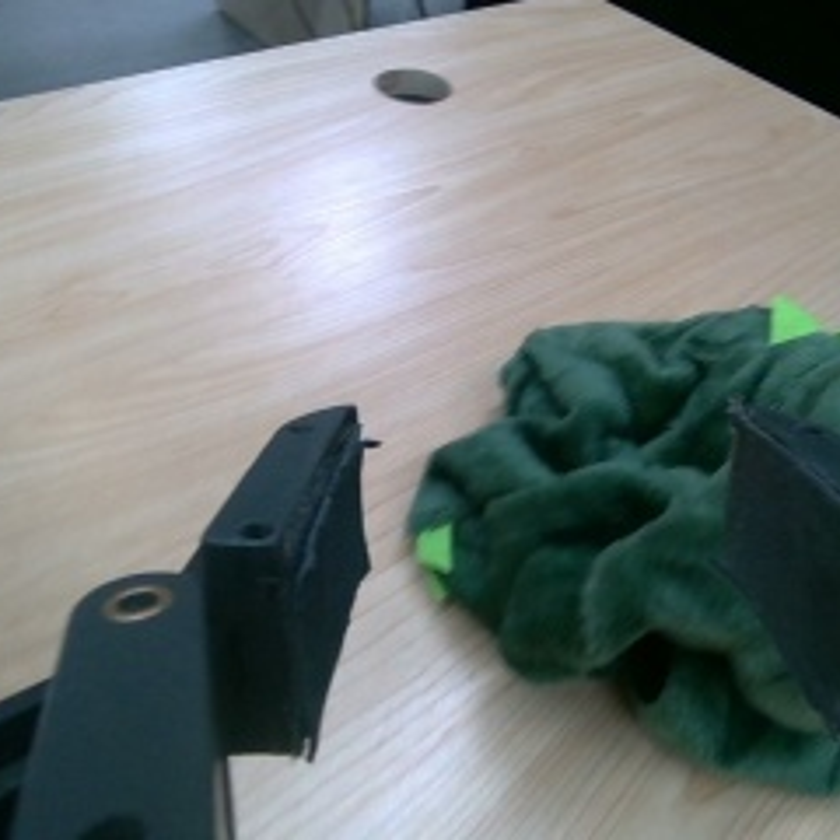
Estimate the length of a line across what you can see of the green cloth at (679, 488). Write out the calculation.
Real size ≈ 12.5 cm
Opposite edges: (647, 727), (703, 318)
Size in the image = √((703 - 647)² + (727 - 318)²) = 413 px
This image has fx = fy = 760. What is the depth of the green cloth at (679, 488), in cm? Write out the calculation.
Distance from the camera = focal length · real size / size in the image = 760 · 12.5 / 413 = 23.0 cm
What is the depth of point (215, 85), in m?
0.450
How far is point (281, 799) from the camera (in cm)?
19.8
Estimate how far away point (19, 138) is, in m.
0.388
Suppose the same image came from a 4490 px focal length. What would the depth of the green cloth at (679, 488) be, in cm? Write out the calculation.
Distance from the camera = focal length · real size / size in the image = 4490 · 12.5 / 413 = 135.9 cm
